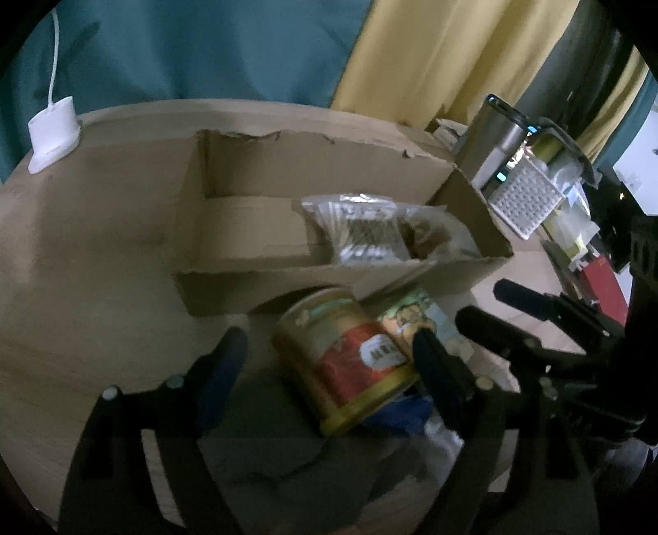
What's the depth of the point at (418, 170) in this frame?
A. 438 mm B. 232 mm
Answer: B
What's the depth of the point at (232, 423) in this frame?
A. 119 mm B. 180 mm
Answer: A
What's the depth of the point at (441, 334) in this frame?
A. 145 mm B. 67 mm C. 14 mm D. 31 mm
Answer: A
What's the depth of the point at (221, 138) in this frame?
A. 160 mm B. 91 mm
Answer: A
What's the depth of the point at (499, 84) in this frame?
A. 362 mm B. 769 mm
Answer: A
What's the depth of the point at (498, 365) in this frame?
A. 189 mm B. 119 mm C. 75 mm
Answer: A
